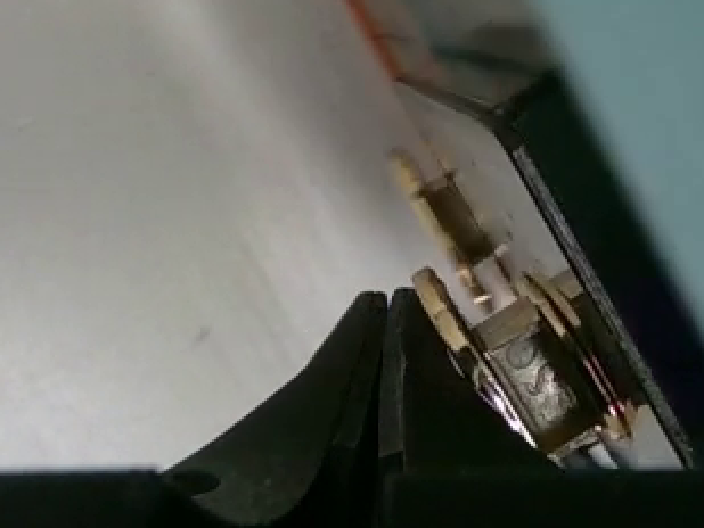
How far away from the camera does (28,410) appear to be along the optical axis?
23.0 cm

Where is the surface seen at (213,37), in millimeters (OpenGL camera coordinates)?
(-32, 53, -210)

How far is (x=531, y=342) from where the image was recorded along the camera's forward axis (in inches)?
5.15

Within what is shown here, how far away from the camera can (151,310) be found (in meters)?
0.226

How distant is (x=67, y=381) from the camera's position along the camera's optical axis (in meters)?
0.229

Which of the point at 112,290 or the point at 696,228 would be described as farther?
the point at 112,290

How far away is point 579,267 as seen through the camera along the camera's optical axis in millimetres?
100

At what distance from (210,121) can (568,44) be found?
152mm

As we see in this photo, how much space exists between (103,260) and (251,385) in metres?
0.048

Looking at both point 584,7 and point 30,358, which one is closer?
point 584,7

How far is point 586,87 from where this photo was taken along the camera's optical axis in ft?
0.245

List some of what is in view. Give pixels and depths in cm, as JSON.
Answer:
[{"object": "brass knob", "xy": [522, 360], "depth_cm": 13.1}]

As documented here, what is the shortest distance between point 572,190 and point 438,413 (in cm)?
2.7

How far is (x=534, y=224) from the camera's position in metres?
0.110

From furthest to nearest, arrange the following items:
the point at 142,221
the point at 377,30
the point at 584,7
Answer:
the point at 142,221
the point at 377,30
the point at 584,7

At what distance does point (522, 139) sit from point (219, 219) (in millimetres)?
138

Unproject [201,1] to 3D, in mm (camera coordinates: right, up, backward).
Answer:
(-35, 61, -207)

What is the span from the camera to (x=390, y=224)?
22.7cm
